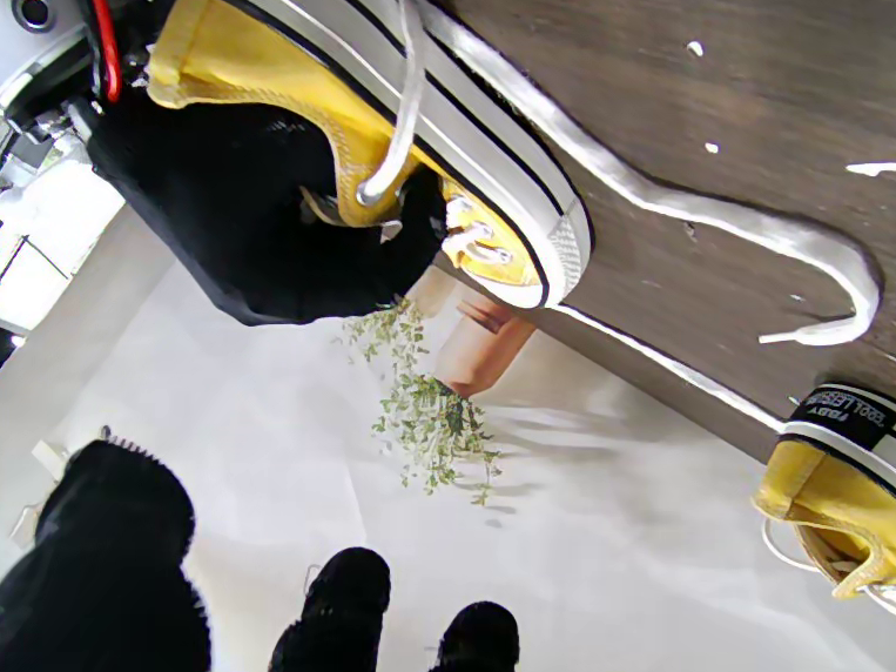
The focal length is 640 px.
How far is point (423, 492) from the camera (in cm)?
65.2
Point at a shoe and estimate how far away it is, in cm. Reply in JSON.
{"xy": [296, 35], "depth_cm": 19.7}
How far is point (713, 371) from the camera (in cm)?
38.0
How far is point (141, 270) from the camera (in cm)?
93.1
